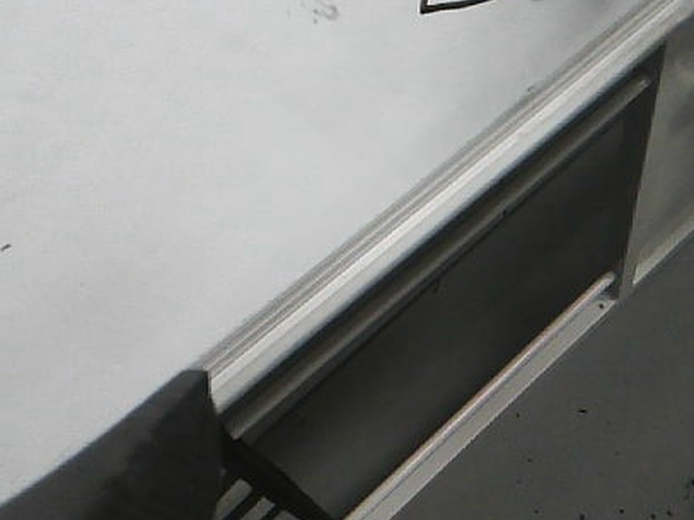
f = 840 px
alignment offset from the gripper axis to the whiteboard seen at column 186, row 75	left: 8 cm / up: 2 cm
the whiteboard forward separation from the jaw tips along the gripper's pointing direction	15 cm
